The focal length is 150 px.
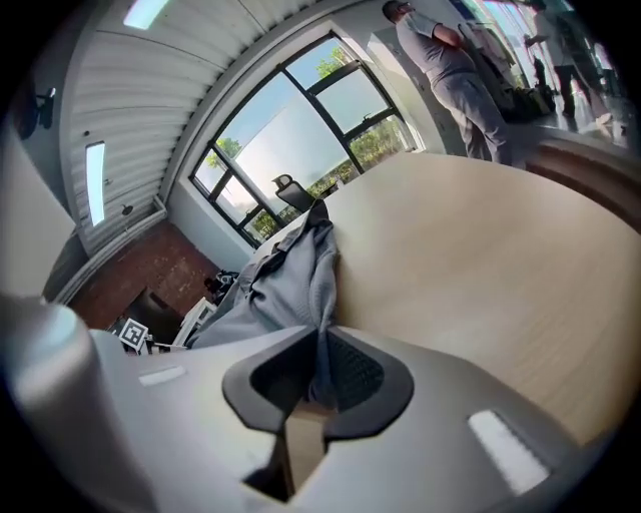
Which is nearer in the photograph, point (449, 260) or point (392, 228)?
point (449, 260)

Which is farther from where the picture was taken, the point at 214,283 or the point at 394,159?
the point at 214,283

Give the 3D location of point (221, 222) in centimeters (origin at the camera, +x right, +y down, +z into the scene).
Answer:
(-200.3, -57.1, 254.2)

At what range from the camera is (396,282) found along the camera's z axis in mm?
153

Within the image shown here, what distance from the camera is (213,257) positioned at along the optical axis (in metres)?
2.925

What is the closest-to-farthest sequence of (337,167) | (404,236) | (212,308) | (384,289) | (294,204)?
(384,289), (404,236), (212,308), (294,204), (337,167)

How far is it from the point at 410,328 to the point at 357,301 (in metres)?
0.068

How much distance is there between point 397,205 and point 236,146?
9.343ft

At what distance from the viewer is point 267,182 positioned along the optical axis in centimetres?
231.2

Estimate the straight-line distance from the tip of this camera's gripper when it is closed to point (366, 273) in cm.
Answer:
10.9

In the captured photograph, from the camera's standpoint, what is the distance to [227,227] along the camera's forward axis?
103.52 inches

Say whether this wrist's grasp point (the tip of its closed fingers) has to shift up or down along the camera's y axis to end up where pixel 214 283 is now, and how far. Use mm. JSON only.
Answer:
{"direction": "down", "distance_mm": 481}

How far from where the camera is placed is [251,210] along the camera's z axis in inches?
102.33

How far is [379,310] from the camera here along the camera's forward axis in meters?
0.142

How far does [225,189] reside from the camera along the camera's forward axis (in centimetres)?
237.7

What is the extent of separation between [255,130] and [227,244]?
2.128 metres

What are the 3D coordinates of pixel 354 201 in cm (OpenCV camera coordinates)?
(8.4, -14.9, 42.6)

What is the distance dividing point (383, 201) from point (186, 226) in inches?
149.85

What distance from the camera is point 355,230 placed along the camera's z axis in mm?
294

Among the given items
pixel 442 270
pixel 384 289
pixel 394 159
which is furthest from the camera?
pixel 394 159

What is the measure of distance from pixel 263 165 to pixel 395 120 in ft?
6.945

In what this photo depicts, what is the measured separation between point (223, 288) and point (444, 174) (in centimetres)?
297.5

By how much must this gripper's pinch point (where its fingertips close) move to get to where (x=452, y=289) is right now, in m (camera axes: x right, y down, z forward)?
(0.117, -0.021, 0.000)

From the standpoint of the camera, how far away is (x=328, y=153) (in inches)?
79.08

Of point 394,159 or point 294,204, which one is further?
point 294,204

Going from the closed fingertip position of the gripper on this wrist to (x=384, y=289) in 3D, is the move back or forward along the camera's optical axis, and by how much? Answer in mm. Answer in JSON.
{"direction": "forward", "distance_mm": 50}

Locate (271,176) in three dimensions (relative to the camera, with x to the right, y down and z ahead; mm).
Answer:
(-885, -1249, 2252)
